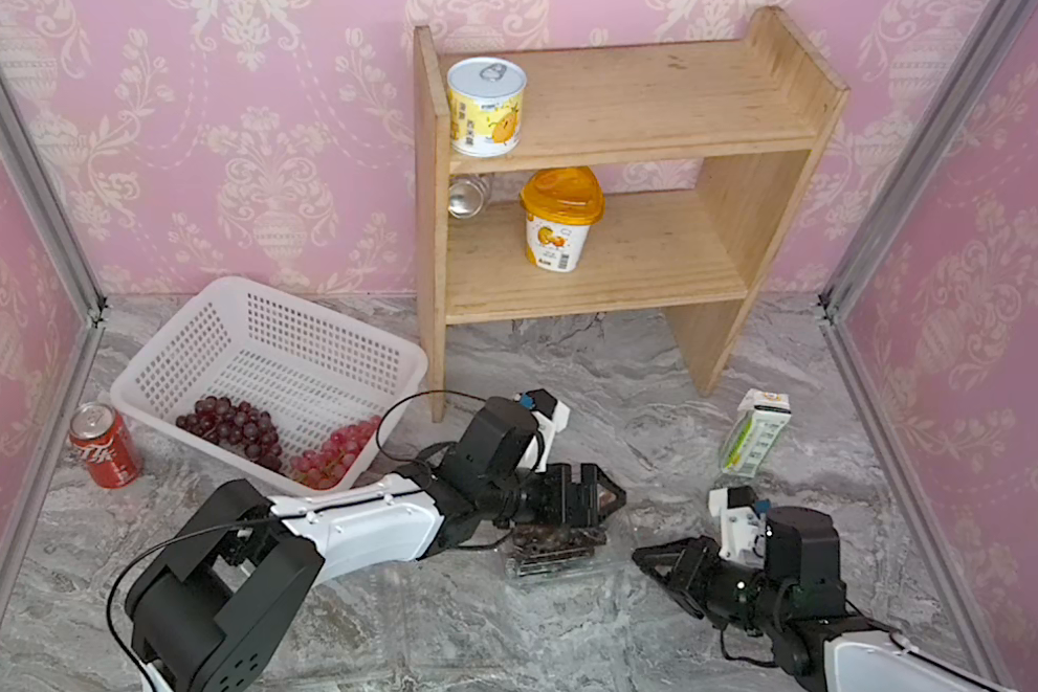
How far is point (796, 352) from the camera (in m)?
1.168
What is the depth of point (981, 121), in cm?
95.3
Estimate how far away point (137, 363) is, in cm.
102.3
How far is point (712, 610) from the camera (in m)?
0.799
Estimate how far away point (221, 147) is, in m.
1.054
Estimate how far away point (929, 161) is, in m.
1.025
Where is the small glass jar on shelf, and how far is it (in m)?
(468, 193), 0.964 m
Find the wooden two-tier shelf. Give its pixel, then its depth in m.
(655, 181), 1.095 m
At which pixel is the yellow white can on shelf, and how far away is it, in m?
(485, 113), 0.722 m
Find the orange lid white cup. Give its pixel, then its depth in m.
(560, 205), 0.895 m
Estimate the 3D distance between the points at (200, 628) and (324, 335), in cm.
62.3
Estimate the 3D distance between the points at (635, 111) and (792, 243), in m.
0.516
